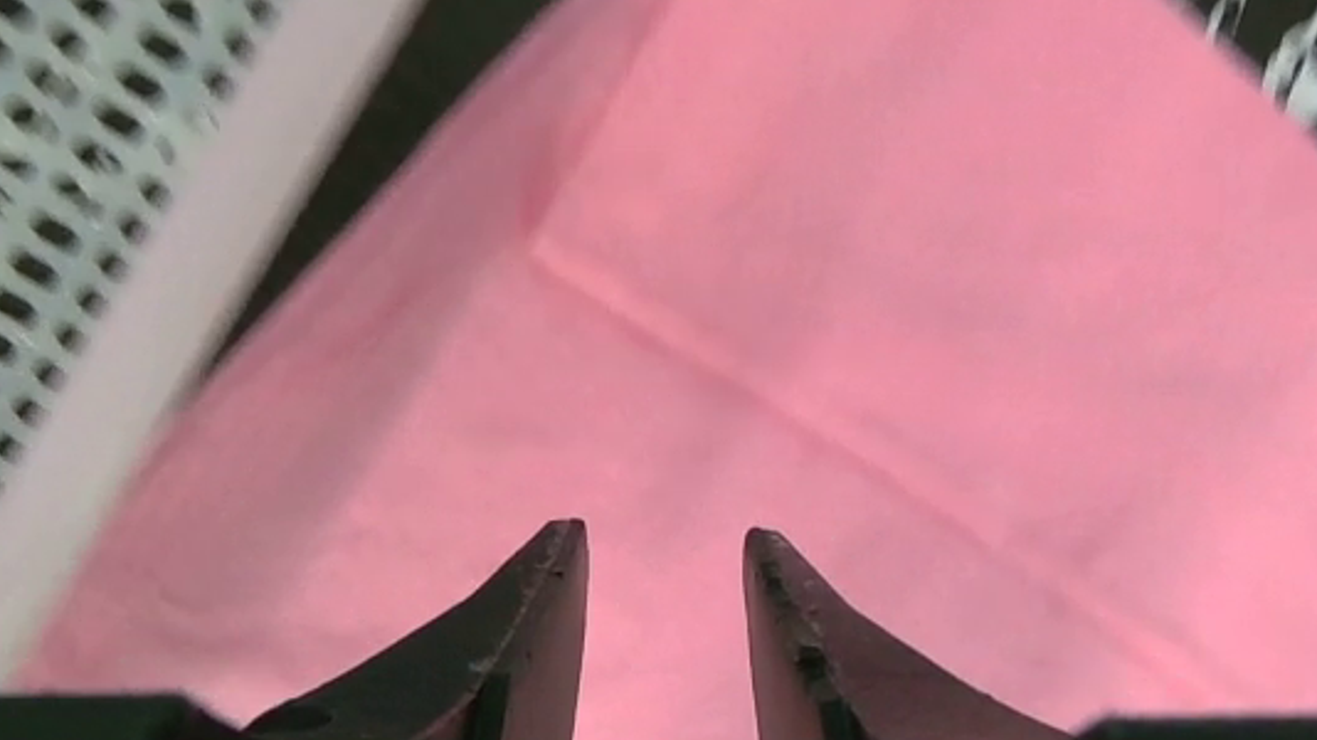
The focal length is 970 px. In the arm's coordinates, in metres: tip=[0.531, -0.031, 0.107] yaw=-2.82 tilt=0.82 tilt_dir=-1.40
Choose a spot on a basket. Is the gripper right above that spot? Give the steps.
Basket: pixel (55, 176)
Going straight down, the gripper lands at: (612, 489)
Gap right in the image ≈ -0.124 m
Gap up in the image ≈ 0.071 m
Image right, in the arm's axes = (cos(yaw), sin(yaw)) = (cos(-2.82), sin(-2.82)) = (-0.949, -0.316)
Image up, in the arm's axes = (-sin(yaw), cos(yaw)) = (0.316, -0.949)
Move = gap right · image right + gap up · image up = -0.124 · (-0.949, -0.316) + 0.071 · (0.316, -0.949) = (0.140, -0.028) m
Target = tip + move = (0.531, -0.031) + (0.140, -0.028) = (0.671, -0.059) m
Distance to move = √(0.140² + (-0.028)²) = 0.143 m
Lined up (within 0.02 m)? 0.143 ≥ 0.02, so no
